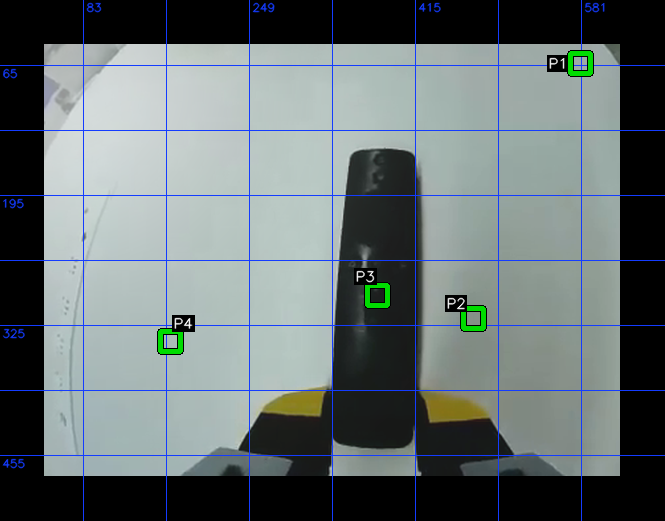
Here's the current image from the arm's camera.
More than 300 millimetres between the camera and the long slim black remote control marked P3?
Nope.
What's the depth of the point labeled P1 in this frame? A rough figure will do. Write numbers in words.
One hundred sixty millimetres.
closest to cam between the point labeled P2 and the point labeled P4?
The point labeled P2.
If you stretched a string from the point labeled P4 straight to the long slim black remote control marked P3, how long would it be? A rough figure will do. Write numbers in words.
One hundred thirty-eight millimetres.
